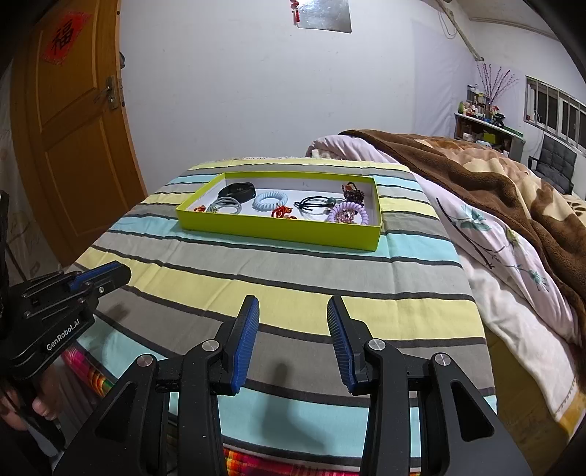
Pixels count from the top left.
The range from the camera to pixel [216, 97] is 106.4 cm.
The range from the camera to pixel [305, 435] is 10.7 cm.
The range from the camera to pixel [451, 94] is 140.1 cm.
